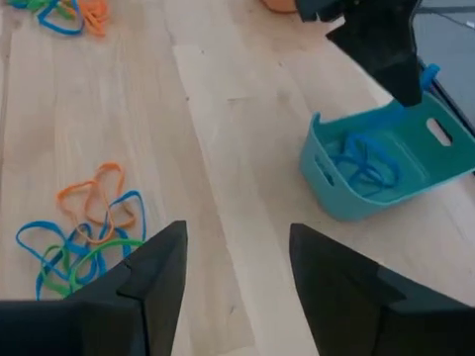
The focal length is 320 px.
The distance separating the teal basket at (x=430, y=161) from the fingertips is 32cm.
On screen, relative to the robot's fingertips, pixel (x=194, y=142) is higher.
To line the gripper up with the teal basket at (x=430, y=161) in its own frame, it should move 22cm right and 5cm down.
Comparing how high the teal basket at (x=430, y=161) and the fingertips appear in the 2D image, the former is higher.
